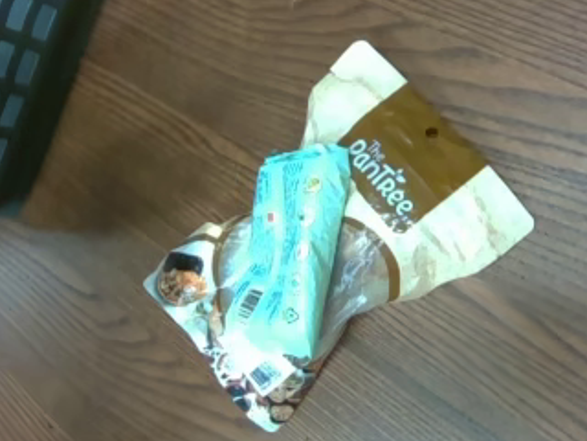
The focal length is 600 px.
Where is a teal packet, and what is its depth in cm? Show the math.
Location: (305, 177)
Endpoints: (266, 353), (309, 148)
Apparent size = √((309 − 266)² + (353 − 148)²) = 209 px
Physical size ≈ 12.4 cm
Distance = focal length × physical size ÷ apparent size = 600 × 12.4 ÷ 209 = 35.6 cm
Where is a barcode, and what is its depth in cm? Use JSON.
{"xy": [255, 294], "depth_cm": 36.8}
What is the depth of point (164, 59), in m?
0.462
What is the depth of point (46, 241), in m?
0.516
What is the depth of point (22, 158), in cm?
50.1
